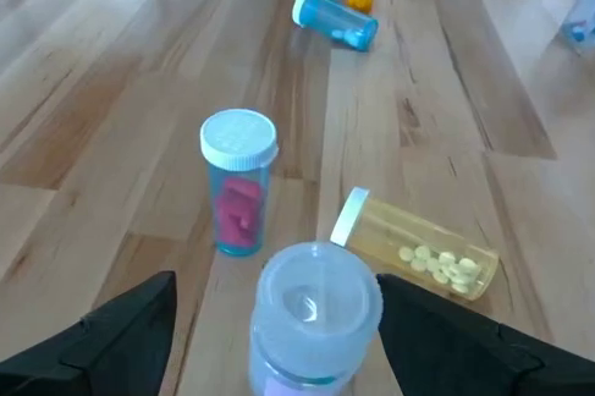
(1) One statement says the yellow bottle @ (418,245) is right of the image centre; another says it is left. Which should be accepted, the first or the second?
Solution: the first
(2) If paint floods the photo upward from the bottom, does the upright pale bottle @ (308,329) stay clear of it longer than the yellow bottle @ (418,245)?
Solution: no
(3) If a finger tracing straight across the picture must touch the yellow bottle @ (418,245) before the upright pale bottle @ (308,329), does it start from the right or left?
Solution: right
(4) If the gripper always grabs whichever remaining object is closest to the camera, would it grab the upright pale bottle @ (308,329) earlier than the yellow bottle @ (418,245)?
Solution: yes
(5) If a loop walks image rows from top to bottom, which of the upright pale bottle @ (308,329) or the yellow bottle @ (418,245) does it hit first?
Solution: the yellow bottle
